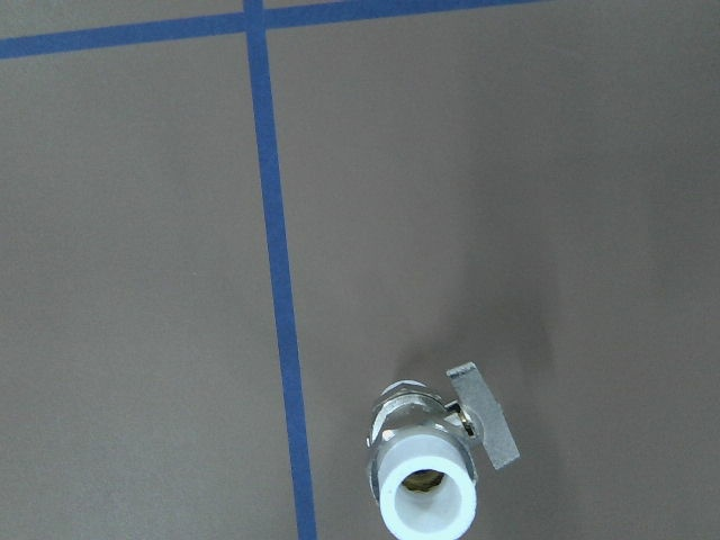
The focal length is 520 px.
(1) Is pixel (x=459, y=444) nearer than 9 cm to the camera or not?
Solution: No
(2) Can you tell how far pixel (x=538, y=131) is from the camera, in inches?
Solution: 10.5
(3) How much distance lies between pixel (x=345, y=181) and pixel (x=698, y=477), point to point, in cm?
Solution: 24.6
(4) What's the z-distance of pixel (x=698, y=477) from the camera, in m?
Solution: 0.279
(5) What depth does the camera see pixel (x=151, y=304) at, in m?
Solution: 0.276
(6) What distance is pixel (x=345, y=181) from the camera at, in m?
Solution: 0.270
